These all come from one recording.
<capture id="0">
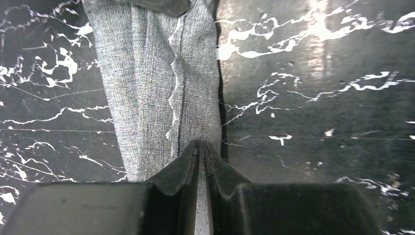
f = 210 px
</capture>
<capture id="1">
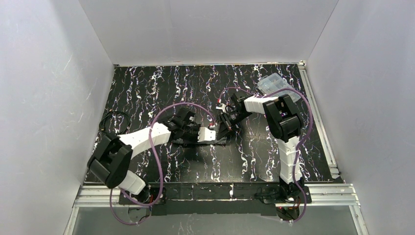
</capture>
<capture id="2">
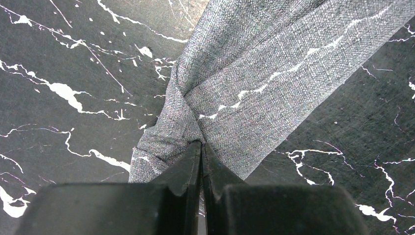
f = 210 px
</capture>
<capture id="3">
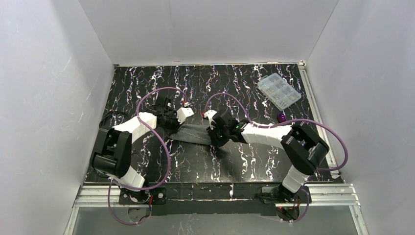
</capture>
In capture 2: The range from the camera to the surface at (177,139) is 13 cm.
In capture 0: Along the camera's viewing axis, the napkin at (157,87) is 14 cm out.
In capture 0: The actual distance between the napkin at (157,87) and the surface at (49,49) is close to 13 cm.
